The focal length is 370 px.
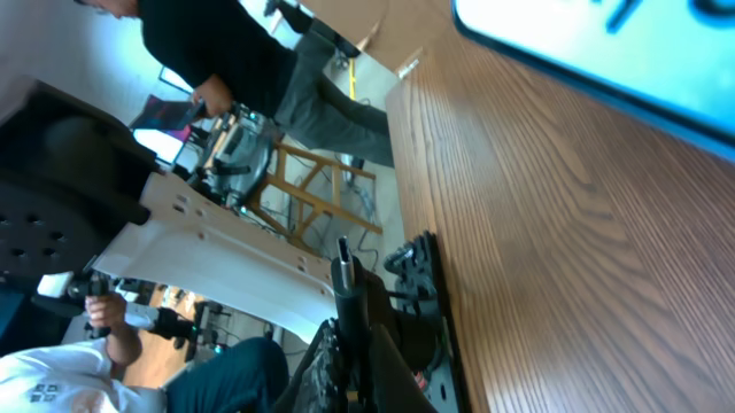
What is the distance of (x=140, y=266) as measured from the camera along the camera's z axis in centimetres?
24.2

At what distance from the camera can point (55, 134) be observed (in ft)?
0.675

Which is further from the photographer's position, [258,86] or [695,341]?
[258,86]

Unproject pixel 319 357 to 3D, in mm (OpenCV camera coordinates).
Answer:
(-9, 30, 72)

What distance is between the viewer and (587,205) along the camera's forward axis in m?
0.367

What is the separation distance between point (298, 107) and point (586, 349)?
4.332 ft

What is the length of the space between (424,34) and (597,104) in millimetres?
409

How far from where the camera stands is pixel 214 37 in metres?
1.246

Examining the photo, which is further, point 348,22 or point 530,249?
point 348,22

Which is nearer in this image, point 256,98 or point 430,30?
point 430,30

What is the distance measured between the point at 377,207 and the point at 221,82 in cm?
104.9

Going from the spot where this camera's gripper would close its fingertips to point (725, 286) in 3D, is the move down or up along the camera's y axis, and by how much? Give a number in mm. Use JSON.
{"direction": "down", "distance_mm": 24}

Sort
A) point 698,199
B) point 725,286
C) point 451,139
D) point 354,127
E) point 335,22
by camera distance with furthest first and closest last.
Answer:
point 354,127, point 335,22, point 451,139, point 698,199, point 725,286

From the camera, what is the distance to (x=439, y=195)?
0.549m

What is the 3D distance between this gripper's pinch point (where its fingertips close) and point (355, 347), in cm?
1.5

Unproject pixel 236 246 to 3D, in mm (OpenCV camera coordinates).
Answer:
(-92, 30, 267)

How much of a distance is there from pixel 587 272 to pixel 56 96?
430 mm

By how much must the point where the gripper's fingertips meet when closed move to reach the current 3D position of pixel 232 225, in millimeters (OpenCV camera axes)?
(-97, -19, 180)

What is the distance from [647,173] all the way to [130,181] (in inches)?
16.37

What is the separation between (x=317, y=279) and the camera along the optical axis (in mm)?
314

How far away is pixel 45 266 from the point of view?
0.208 metres

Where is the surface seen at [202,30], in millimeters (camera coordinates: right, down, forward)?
(-533, -577, 1222)

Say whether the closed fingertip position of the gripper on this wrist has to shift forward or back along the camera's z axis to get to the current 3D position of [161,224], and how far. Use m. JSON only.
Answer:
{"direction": "forward", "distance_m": 0.134}

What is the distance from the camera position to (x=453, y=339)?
43.6 cm

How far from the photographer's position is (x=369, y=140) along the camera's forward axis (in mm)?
1661

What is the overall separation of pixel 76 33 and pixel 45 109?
144.32 inches

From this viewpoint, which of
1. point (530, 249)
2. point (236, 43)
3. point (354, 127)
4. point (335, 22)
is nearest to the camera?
point (530, 249)
